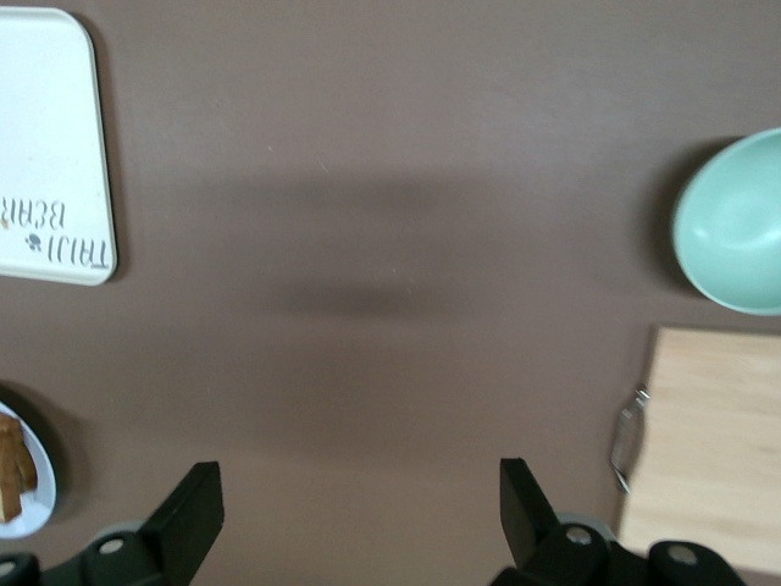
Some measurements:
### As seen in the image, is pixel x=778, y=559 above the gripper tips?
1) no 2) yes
1

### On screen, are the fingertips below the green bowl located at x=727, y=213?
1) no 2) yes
2

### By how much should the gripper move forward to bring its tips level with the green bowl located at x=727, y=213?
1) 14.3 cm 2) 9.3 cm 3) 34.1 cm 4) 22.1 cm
4

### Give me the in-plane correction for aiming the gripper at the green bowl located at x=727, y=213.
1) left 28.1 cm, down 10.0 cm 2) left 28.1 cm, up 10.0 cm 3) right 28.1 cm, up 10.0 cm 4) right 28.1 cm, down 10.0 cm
3

